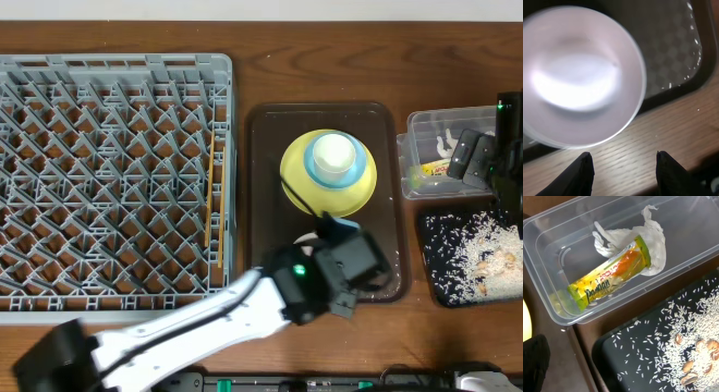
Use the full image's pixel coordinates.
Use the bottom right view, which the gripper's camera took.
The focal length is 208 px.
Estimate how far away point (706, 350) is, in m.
0.330
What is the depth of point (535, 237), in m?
0.255
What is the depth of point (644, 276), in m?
0.335
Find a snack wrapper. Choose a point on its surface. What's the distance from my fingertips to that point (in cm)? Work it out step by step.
Where the fingertips would meet: pixel (646, 352), depth: about 9.5 cm
Snack wrapper: pixel (606, 277), depth: about 30.8 cm
Ahead = object depth - fingertip depth = 30.8 - 9.5 = 21.3 cm
Right of the fingertips: about -5.9 cm
Down from the fingertips: about -3.3 cm
Distance = sqrt(ahead^2 + right^2 + down^2) = sqrt(21.3^2 + (-5.9)^2 + (-3.3)^2) = 22.3 cm
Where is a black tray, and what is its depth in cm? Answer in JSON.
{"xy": [604, 353], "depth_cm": 31.6}
